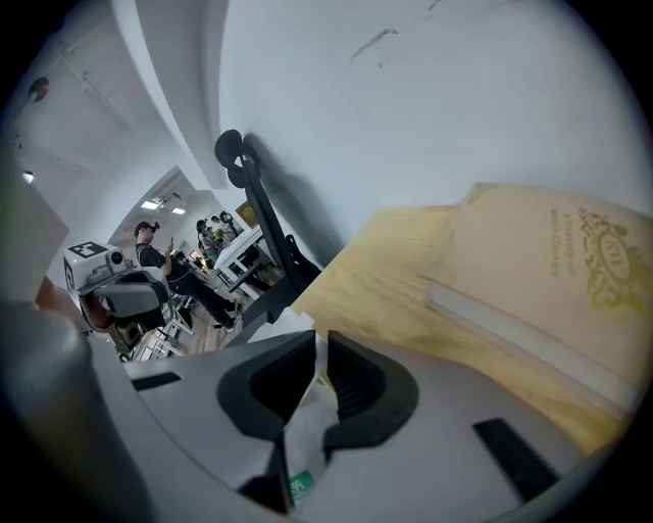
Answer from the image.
Input: How far is pixel x=327, y=161 from where the picture was taken?
(A) 32.3cm
(B) 69.7cm
Output: A
Input: Pixel x=340, y=174 or pixel x=301, y=200: which one is nearer the camera?
(A) pixel x=340, y=174
(B) pixel x=301, y=200
Output: A
Input: Can you measure pixel x=327, y=161 to pixel x=386, y=192?
(A) 15.5cm
(B) 8.4cm
Output: A
Input: How far back from the lens is pixel x=386, y=192?
(A) 52.7cm
(B) 27.7cm
Output: B
Input: quick q: pixel x=262, y=316 farther from cam than pixel x=261, y=311?
(A) Yes
(B) No
Output: B
